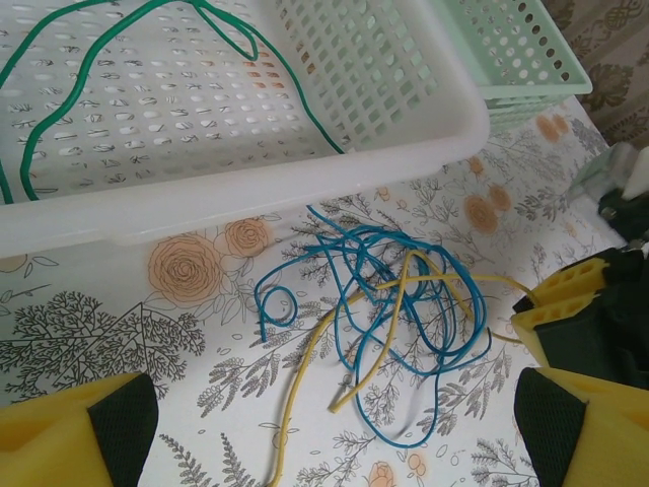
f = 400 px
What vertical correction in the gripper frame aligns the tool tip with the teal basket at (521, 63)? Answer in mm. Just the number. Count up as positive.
+63
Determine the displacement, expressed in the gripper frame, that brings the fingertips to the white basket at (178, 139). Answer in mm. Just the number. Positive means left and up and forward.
(+92, +25, +171)
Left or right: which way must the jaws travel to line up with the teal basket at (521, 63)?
right
